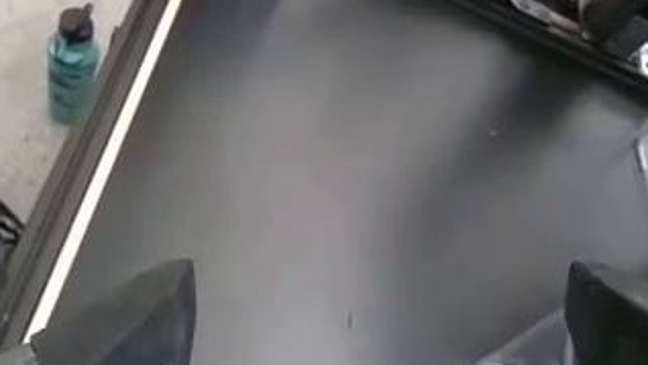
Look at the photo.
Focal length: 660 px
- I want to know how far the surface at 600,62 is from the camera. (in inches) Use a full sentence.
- The surface at 600,62 lies at roughly 23.1 in from the camera.
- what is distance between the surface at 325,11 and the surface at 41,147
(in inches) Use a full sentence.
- The 3D distance between the surface at 325,11 and the surface at 41,147 comes to 36.5 in.
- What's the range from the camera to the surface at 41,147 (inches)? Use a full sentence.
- Relative to the camera, the surface at 41,147 sits at a depth of 49.1 in.
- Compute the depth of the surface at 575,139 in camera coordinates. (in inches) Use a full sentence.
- From the viewpoint of this photo, the surface at 575,139 is 21.3 in away.
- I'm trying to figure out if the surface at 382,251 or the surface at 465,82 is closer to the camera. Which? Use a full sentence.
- The nearer to the camera, of the surface at 382,251 and the surface at 465,82, is the surface at 382,251.
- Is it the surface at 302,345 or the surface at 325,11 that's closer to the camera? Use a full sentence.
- When the surface at 302,345 and the surface at 325,11 are compared by distance to the camera, the closer is the surface at 302,345.
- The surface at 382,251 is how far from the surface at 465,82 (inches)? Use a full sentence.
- The 3D distance between the surface at 465,82 and the surface at 382,251 comes to 6.9 in.
